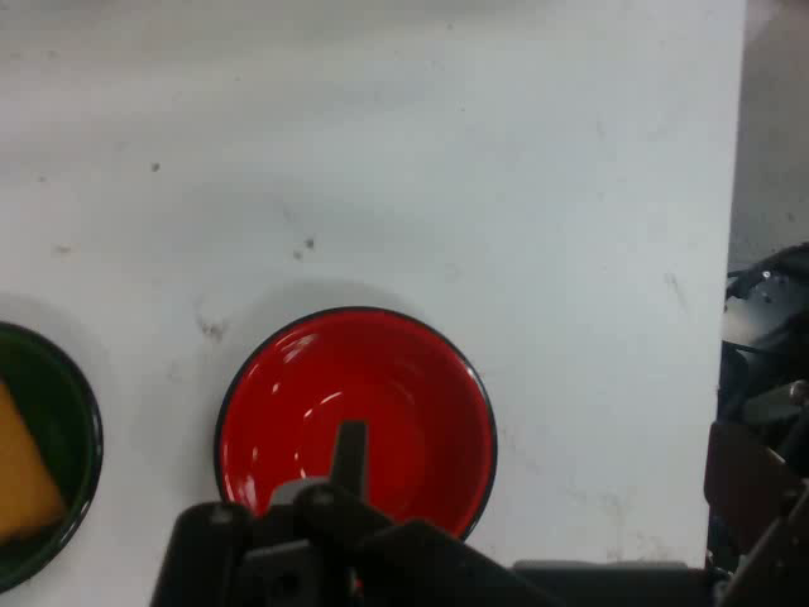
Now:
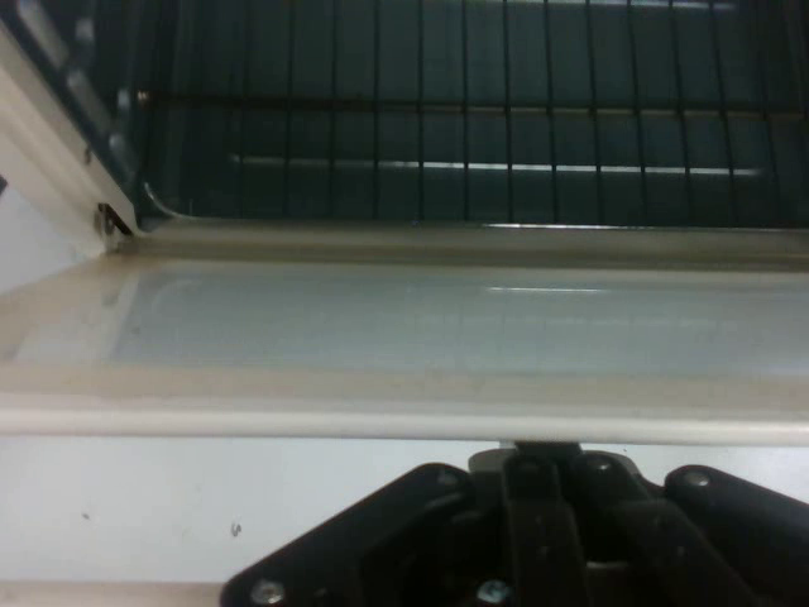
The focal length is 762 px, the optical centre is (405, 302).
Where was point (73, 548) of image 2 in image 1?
[34, 188]
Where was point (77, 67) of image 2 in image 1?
out of view
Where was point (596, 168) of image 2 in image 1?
out of view
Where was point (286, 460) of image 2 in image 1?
[180, 105]
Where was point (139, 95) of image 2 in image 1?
out of view
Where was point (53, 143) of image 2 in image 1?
out of view
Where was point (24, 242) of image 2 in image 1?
out of view
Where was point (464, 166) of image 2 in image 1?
out of view
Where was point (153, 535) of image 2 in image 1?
[91, 170]
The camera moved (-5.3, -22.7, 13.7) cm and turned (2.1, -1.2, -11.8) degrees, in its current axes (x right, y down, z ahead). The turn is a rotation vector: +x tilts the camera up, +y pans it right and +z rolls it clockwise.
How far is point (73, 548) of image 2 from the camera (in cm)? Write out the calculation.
Match in image 1: (34, 188)
Lens distortion: small
Without the rotation = (34, 188) rotated by (-2.1, 1.2, 11.8) degrees = (83, 147)
Parallax in y = 147 − 548 = -401 px
Pixels from centre = 147 − 302 = -155 px
Depth = (focal length × move down − pixels from centre × move ahead) / parallax = (762 × (-22.7) − (-155) × 13.7) / (-401) = (-17297.4 − (-2123.5)) / (-401) = -15173.9 / (-401) = 37.8 cm
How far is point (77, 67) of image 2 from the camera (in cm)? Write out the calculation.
Match in image 1: out of view, so can't triangulate
Depth by eye ≈ 29.6 cm
